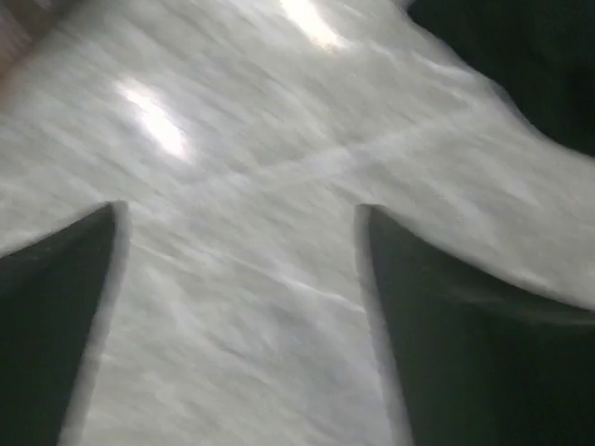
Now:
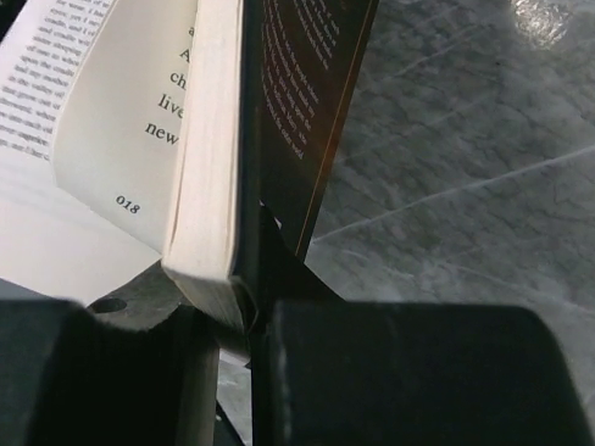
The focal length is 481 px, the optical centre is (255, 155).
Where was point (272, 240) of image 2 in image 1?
on the gripper
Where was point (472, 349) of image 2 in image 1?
on the gripper
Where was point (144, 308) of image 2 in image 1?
on the gripper
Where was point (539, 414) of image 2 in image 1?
on the gripper
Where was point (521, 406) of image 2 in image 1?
on the gripper
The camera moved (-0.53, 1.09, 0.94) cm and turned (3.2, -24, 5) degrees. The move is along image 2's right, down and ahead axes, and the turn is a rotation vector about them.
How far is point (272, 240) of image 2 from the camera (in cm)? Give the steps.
Match in image 1: it moves with the camera, so can't triangulate
Depth ≈ 10.8 cm
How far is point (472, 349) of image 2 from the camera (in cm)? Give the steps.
Match in image 1: it moves with the camera, so can't triangulate
Depth ≈ 3.1 cm
